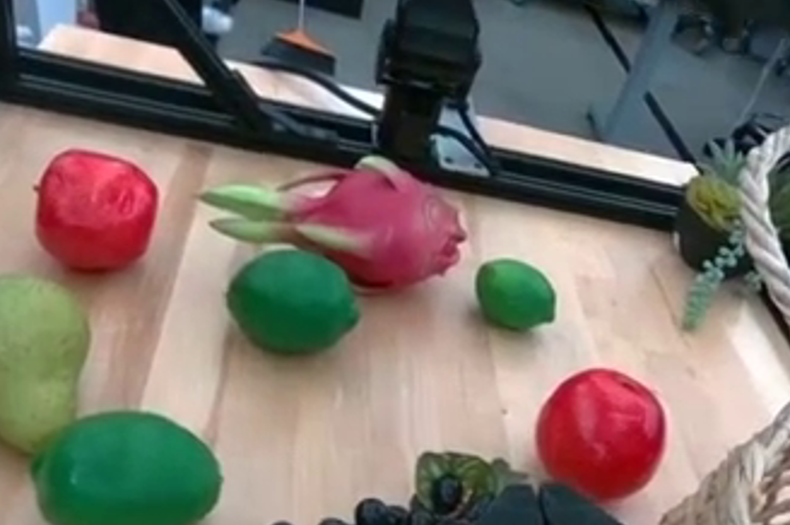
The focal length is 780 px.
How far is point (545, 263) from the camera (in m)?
0.703
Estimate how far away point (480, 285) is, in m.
0.602
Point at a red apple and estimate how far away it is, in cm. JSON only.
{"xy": [99, 196], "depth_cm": 49.3}
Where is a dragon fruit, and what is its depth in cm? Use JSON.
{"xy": [376, 222], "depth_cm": 55.0}
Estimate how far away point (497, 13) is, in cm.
382.8
